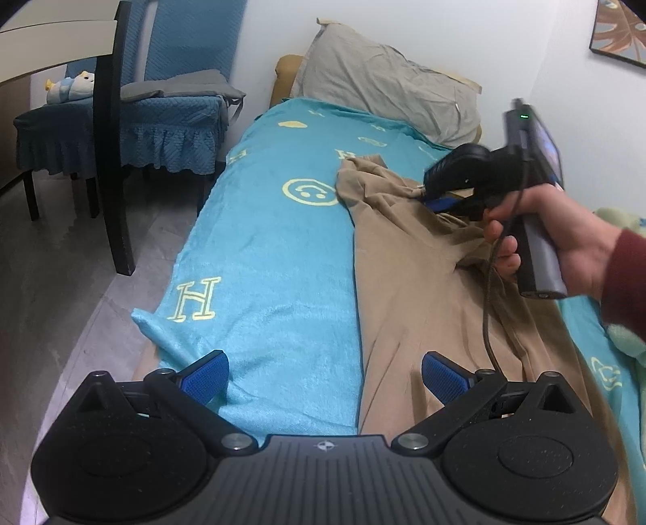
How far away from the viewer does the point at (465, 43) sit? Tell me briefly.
The distance from the camera to the point at (465, 43) is 83.9 cm.
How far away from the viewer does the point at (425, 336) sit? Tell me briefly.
The distance from the camera to the point at (425, 336) is 21.8 cm.
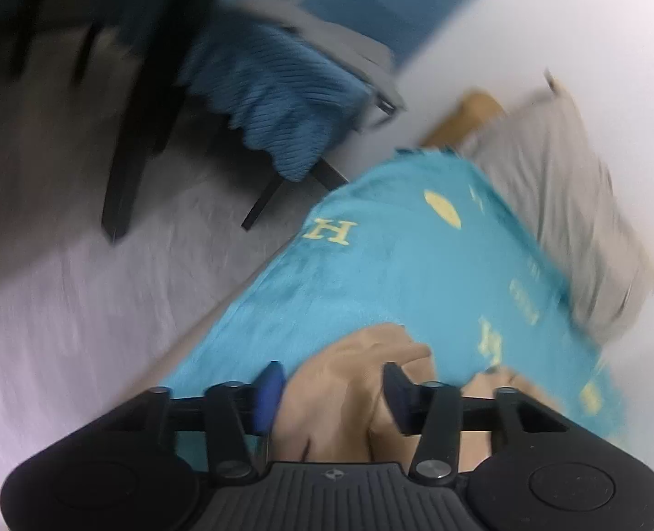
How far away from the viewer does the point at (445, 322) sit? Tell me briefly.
The distance from the camera to the point at (445, 322) is 26.8 cm.
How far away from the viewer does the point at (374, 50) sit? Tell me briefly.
The distance from the camera to the point at (374, 50) is 71.9 cm.
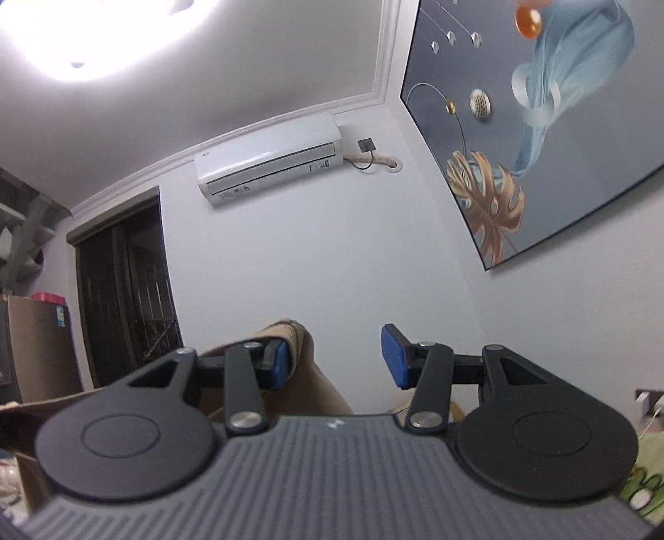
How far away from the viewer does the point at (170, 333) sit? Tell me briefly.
The distance from the camera to the point at (170, 333) is 161.9 cm.
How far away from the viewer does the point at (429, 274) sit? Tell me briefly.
The distance from the camera to the point at (429, 274) is 155.6 cm.
